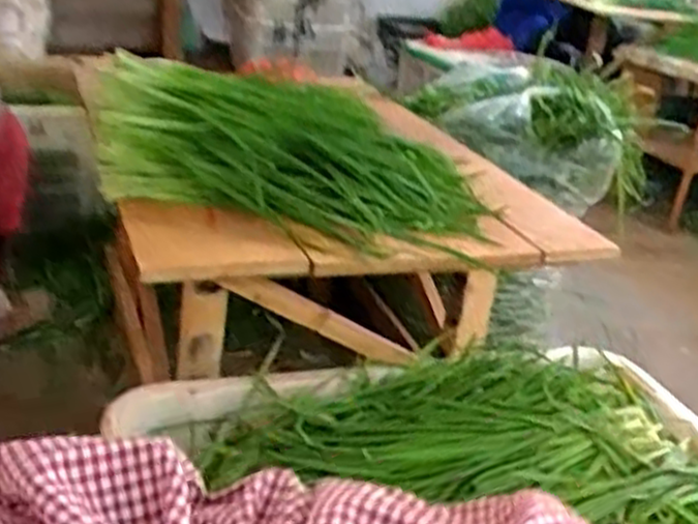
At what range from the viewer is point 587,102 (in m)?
1.46

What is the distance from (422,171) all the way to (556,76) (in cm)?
66.6

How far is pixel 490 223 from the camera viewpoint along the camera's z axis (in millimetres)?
1068

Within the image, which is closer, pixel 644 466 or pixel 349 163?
pixel 644 466

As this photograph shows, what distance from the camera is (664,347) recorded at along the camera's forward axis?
1855 mm

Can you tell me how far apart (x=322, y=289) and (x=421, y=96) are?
46.4 centimetres

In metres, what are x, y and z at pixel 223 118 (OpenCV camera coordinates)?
(-0.166, -0.191, 1.084)

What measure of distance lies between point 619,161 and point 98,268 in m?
1.07

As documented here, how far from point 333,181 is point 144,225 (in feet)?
0.88

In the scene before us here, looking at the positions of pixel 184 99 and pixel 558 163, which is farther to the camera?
pixel 558 163

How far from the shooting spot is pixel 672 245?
8.562 feet

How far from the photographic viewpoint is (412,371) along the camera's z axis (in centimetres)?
102.2

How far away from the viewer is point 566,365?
1.01 m

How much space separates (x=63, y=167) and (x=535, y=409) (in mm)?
1393

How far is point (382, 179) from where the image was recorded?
1.12 m

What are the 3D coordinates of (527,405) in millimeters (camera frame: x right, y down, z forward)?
(208, 166, 948)

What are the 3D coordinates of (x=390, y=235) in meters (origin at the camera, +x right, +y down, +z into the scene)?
(0.052, -0.033, 1.030)

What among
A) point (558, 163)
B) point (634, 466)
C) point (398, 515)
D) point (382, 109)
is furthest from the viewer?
point (382, 109)

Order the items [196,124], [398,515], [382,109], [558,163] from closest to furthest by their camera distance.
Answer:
[398,515] → [196,124] → [558,163] → [382,109]

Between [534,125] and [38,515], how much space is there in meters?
1.36

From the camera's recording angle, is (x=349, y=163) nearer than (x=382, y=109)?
Yes

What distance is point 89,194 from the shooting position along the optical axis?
76.81 inches

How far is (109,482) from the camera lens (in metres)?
0.26
